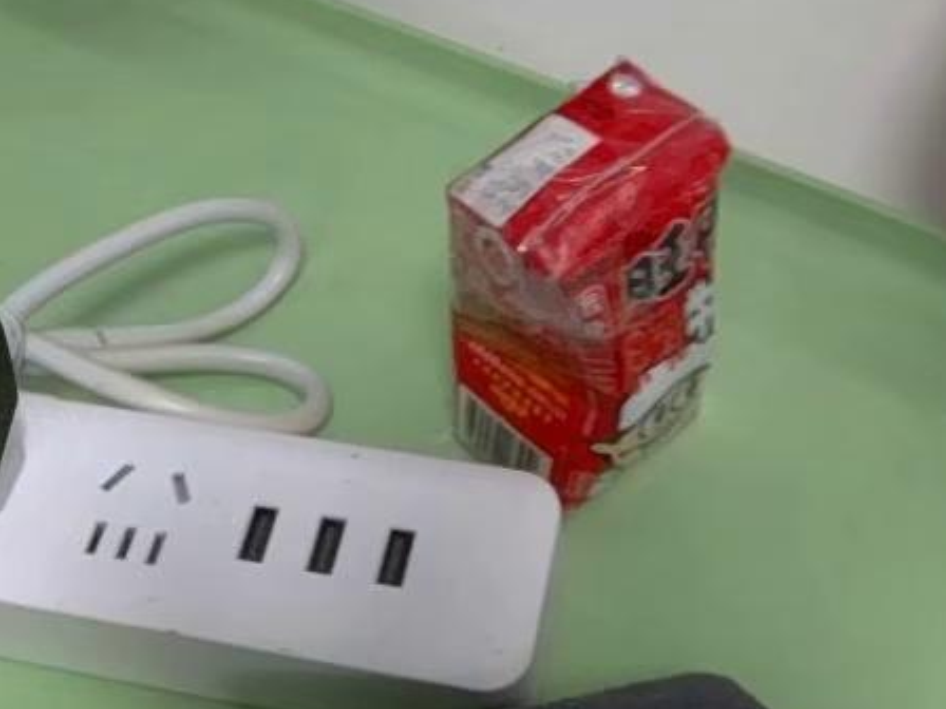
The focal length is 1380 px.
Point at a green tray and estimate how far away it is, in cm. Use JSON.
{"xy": [847, 553], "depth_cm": 29.5}
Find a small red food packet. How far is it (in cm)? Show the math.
Pixel: (583, 212)
Endpoints: (452, 270), (713, 294)
Span in the image = √((713 - 452)² + (294 - 270)²) = 262 px
Physical span ≈ 5.0 cm
Depth = focal length × physical span / span in the image = 1380 × 5.0 / 262 = 26.3 cm
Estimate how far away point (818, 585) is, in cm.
29.1
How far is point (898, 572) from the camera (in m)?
0.291
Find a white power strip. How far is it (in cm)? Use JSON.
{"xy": [292, 575], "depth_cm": 26.7}
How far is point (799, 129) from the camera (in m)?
0.367
